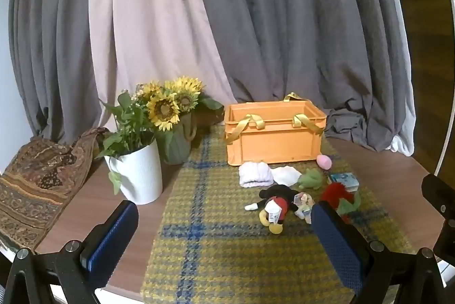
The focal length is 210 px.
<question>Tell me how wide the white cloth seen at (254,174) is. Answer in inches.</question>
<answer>3.2 in.</answer>
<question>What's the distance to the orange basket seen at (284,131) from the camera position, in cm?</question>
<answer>56.1 cm.</answer>
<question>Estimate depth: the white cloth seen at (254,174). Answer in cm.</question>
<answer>50.6 cm.</answer>
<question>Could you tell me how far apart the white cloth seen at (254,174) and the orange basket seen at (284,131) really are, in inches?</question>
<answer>6.1 in.</answer>
